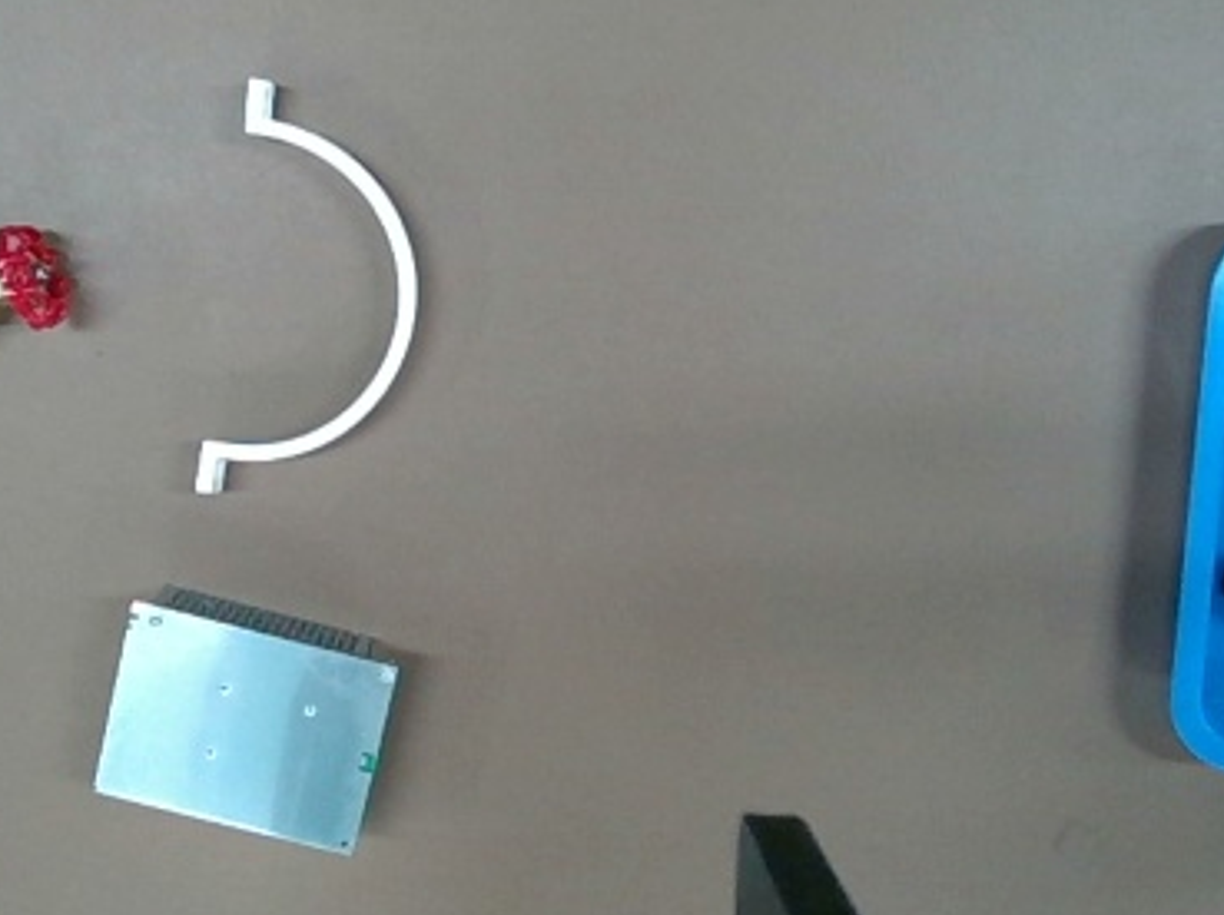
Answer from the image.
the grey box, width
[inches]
About 5.1 inches
